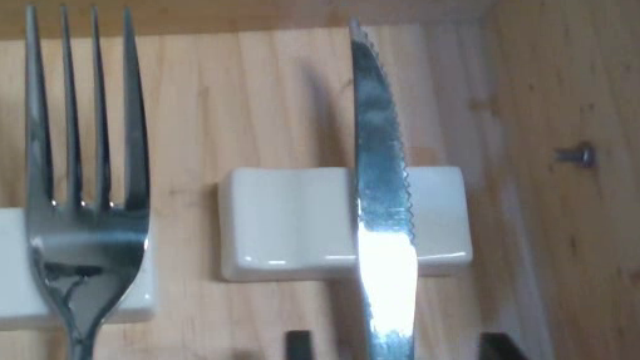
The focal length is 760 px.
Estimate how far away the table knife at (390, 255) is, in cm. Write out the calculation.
True size ≈ 1.7 cm
Endpoints: (357, 257), (415, 254)
Apparent size = √((415 - 357)² + (257 - 254)²) = 58 px
Depth = focal length × true size / apparent size = 760 × 1.7 / 58 = 22.3 cm
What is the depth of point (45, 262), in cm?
20.2
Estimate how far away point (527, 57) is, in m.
0.237
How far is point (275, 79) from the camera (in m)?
0.249
